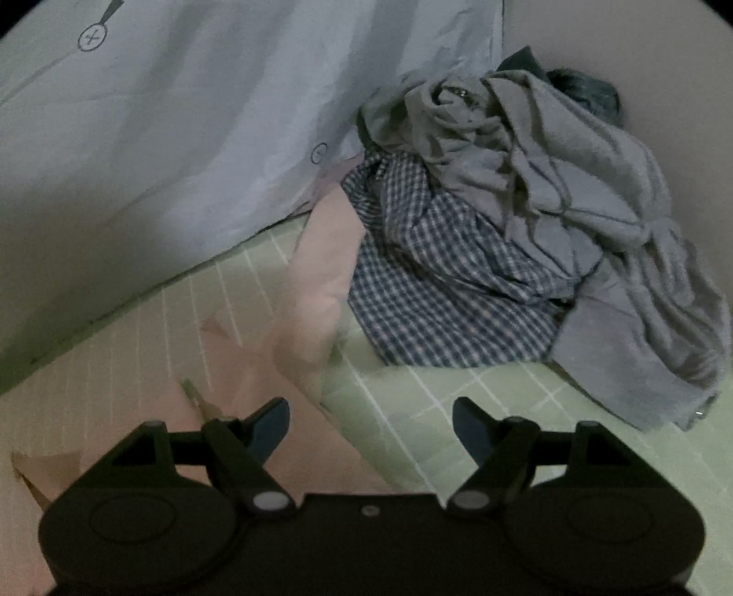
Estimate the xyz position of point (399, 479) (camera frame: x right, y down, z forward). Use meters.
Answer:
(0.016, 0.106, 0.206)

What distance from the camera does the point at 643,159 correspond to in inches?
8.12

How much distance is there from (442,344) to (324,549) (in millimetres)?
230

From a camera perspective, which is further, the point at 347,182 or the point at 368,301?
the point at 347,182

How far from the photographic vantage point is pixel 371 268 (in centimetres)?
33.8

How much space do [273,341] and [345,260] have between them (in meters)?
0.118

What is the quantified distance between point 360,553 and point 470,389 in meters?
0.217

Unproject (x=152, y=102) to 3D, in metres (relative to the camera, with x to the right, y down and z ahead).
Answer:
(-0.207, -0.200, 0.222)

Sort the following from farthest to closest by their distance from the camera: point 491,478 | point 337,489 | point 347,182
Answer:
1. point 347,182
2. point 337,489
3. point 491,478

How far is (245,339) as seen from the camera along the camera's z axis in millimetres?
299

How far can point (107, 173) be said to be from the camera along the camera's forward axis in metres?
0.235

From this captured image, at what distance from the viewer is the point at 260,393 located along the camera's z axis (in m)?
0.259

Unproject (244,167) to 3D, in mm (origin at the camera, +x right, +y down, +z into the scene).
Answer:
(-143, -166, 334)

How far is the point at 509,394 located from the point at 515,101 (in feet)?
0.835

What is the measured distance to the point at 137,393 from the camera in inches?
10.37

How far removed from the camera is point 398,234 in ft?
0.995

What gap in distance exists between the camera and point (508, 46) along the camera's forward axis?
405 mm

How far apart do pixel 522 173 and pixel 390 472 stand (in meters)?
0.254

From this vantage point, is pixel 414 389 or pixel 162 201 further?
pixel 162 201

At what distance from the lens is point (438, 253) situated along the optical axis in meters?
0.278

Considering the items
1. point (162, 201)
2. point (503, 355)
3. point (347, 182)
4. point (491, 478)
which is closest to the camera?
point (491, 478)

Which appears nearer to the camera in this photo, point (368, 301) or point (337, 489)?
point (337, 489)

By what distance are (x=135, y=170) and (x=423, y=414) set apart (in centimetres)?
34.9
